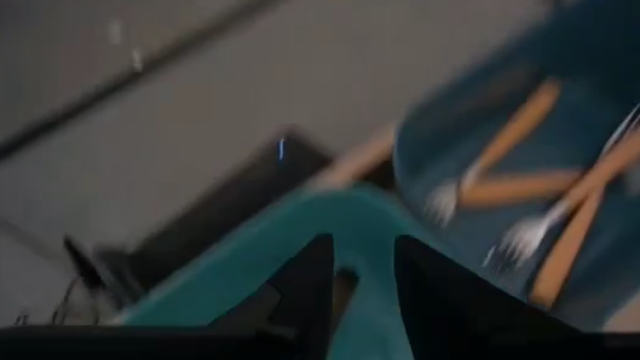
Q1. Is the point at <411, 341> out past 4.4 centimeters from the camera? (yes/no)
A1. yes

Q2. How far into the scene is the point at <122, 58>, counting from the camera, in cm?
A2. I'd estimate 145.1 centimeters.

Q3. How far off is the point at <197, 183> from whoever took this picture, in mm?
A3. The camera is 1269 millimeters from the point at <197, 183>.

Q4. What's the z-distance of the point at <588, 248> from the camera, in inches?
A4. 12.5 inches.

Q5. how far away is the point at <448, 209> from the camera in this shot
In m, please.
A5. Roughly 0.331 meters from the viewpoint.

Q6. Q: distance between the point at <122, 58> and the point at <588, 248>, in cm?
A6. Looks like 155.5 centimeters.

